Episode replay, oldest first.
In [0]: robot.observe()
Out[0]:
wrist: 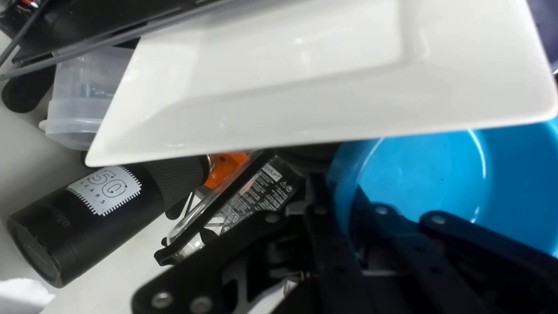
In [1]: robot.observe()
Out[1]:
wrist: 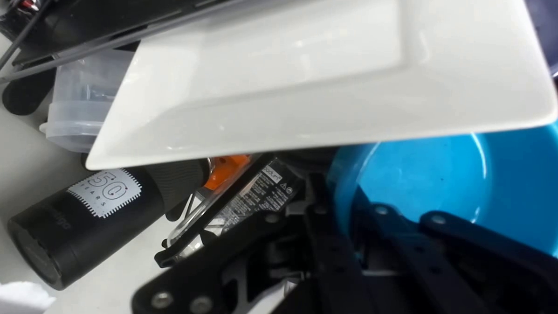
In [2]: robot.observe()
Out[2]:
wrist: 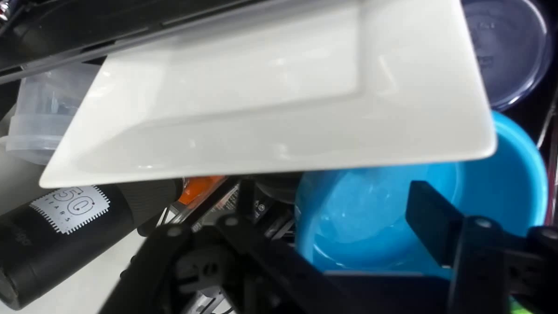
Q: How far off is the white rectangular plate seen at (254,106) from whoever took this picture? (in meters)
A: ~0.149 meters
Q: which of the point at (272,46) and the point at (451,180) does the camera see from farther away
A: the point at (451,180)
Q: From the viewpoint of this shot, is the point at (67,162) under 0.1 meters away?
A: no
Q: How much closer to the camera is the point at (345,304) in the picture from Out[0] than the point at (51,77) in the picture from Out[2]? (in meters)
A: 0.163 meters
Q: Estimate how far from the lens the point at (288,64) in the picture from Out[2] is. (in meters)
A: ~0.153 meters
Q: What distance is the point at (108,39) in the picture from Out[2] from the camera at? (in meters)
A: ~0.200 meters
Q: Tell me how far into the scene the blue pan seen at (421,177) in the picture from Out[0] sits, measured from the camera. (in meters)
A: ~0.195 meters
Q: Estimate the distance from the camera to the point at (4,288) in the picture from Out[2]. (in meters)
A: ~0.266 meters
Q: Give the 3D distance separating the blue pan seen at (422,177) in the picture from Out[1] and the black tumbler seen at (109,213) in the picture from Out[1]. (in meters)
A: ~0.259 meters
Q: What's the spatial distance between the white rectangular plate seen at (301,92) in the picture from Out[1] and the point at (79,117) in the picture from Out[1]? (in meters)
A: ~0.162 meters
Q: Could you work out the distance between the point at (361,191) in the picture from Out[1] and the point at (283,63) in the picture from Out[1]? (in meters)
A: ~0.067 meters
